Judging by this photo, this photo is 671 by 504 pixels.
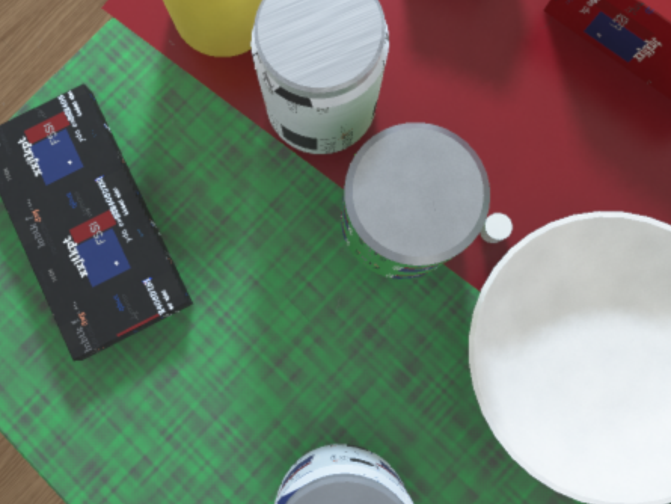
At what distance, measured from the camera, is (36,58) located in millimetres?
1290

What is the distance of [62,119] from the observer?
53.7cm

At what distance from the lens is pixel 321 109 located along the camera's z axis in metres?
0.44

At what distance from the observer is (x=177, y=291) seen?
52.8 cm

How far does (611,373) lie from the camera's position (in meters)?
0.55

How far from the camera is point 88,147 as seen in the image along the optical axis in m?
0.54

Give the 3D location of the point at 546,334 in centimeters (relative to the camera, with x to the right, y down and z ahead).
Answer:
(12.7, 4.9, 54.7)

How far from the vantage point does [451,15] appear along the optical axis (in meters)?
0.57

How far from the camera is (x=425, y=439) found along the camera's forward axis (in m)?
0.54

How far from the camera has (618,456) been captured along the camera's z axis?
0.53m
